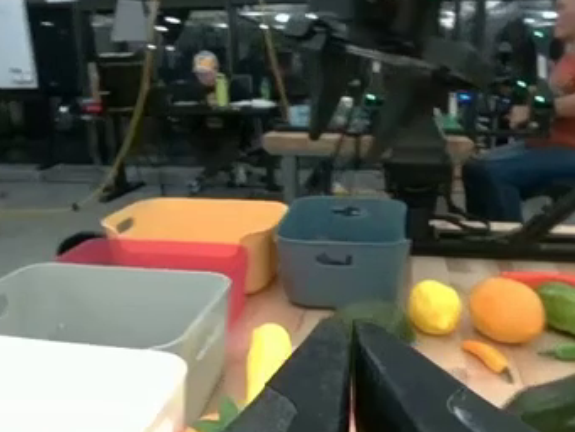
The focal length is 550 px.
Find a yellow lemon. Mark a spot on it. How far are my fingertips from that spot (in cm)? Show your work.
Where the fingertips would meet: at (347, 346), depth ≈ 11.0 cm
Yellow lemon: at (432, 301), depth ≈ 51.6 cm
Forward = object depth - fingertip depth = 51.6 - 11.0 = 40.6 cm
Right of the fingertips ≈ 11.8 cm
Down from the fingertips ≈ 2.9 cm
Total distance = √(forward² + right² + down²) = √(40.6² + 11.8² + 2.9²) = 42.4 cm
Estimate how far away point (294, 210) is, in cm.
68.3
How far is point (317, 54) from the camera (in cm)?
45.4
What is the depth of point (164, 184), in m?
4.442
